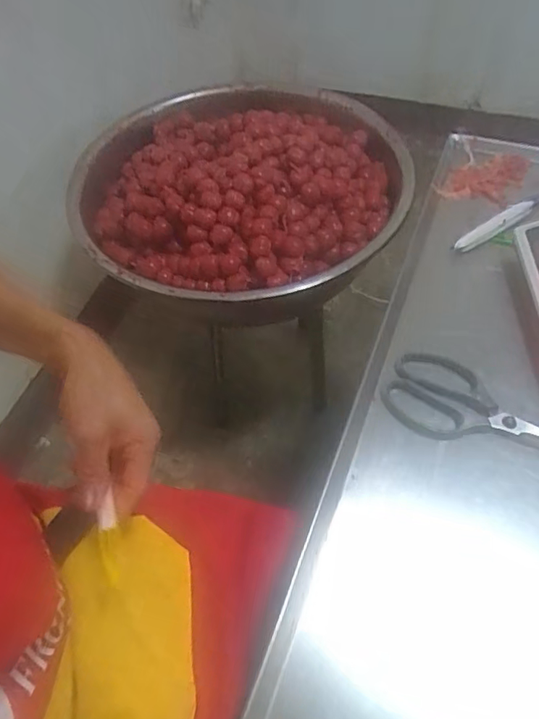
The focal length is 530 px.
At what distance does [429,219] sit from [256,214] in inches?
10.62

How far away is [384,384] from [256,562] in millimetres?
224

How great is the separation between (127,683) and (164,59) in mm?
1221

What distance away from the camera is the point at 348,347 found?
146.5cm

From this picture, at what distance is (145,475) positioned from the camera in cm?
43.5

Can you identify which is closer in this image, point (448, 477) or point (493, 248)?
point (448, 477)

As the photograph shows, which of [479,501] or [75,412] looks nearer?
[75,412]

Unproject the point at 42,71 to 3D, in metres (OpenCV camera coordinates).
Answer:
(-0.476, -0.603, 1.113)

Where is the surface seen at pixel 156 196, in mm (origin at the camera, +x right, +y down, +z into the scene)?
(-195, -283, 921)

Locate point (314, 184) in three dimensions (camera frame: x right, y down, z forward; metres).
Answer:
(0.076, -0.294, 0.894)

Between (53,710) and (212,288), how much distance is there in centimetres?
58.5

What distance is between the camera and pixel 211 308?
0.953 meters

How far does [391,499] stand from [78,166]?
2.883 feet

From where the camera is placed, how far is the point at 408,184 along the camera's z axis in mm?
987

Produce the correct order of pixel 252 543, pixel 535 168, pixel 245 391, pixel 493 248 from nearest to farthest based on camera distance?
pixel 252 543 → pixel 493 248 → pixel 535 168 → pixel 245 391

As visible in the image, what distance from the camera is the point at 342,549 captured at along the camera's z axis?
479 mm

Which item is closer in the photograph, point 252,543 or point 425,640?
point 425,640

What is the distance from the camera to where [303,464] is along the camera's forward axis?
139.0 cm

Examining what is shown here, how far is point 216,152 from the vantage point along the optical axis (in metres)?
0.961

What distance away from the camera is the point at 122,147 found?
1050 millimetres

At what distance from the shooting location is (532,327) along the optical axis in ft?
1.995

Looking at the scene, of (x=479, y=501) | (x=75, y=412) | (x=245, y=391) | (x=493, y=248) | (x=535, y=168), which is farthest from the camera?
(x=245, y=391)

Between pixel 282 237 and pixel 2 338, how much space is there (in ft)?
1.792
